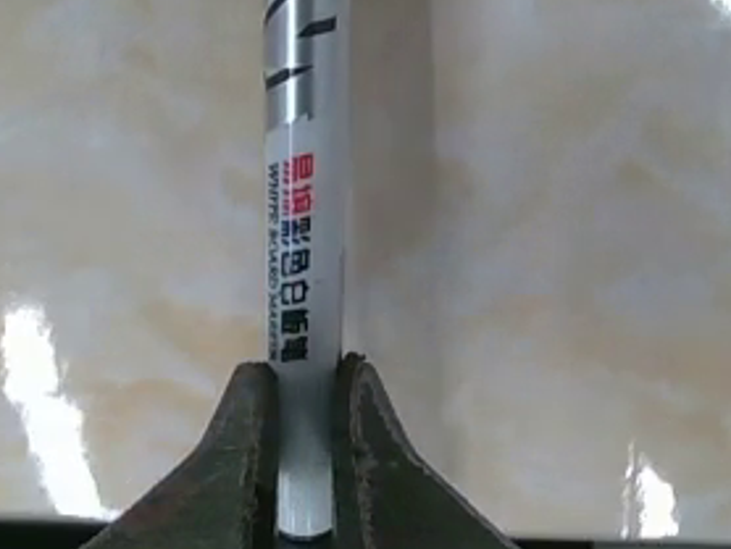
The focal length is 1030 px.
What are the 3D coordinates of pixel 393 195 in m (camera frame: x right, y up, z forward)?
(0.004, 0.012, 0.149)

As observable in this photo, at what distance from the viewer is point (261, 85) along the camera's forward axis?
141mm

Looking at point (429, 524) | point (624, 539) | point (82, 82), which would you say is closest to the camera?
point (429, 524)

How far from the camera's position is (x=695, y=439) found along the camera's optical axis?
171 millimetres

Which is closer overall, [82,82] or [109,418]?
[82,82]

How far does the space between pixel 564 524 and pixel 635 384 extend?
34 mm

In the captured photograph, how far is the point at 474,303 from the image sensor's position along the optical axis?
6.26 inches

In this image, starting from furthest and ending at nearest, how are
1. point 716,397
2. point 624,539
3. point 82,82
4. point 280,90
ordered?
point 624,539 > point 716,397 > point 82,82 > point 280,90

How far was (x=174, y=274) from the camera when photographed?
0.161 metres

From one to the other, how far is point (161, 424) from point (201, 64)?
6.9cm

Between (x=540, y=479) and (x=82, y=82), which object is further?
(x=540, y=479)

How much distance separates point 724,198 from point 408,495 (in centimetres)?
7.3

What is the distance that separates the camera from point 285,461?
135 millimetres

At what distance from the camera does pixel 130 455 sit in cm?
18.6

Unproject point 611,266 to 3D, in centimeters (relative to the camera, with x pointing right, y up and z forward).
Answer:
(3.6, 0.1, 15.3)

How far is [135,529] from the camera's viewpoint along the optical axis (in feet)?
0.289

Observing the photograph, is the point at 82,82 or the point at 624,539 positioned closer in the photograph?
the point at 82,82

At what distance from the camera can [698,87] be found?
136 mm

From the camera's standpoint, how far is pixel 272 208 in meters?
0.130

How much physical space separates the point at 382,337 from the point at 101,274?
4.6 cm

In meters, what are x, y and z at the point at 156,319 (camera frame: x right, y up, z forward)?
(-0.034, -0.007, 0.167)

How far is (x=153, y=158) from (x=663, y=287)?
78mm

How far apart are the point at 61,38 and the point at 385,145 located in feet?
0.155
